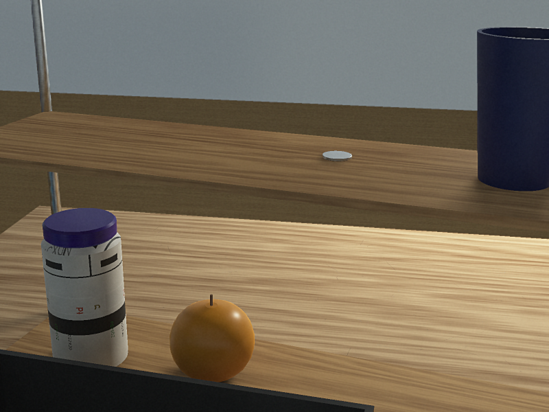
Operator: Estimate how far from the lens the jar at 85,286 is. Roughly is fine. Use a full sentence.
Robot: The scene depth at the jar at 85,286 is 25 inches.
Operator: Estimate how far from the lens pixel 400,365 is. Roughly is fine. Use a full sentence.
Robot: The scene depth at pixel 400,365 is 27 inches.
Operator: Estimate how far from the lens the coin at 337,156 is. Roughly is fine. Use a full sentence.
Robot: The scene depth at the coin at 337,156 is 23 inches.
Operator: Estimate how far from the lens the cup at 513,108 is. Roughly is fine. Use a full sentence.
Robot: The scene depth at the cup at 513,108 is 19 inches.
Operator: Estimate how far from the lens pixel 497,36 is. Roughly is fine. Use a full sentence.
Robot: The scene depth at pixel 497,36 is 19 inches.
Operator: Estimate how far from the lens pixel 155,367 is. Roughly is fine. Use a full sentence.
Robot: The scene depth at pixel 155,367 is 27 inches.
Operator: i need the depth for pixel 396,226
Roughly is fine. Use a full sentence.
Robot: The distance between the lens and pixel 396,226 is 112 inches.
Operator: How far back from the lens is pixel 139,132? Roughly is fine. Use a full sentence.
Robot: From the viewpoint of this photo, pixel 139,132 is 26 inches away.
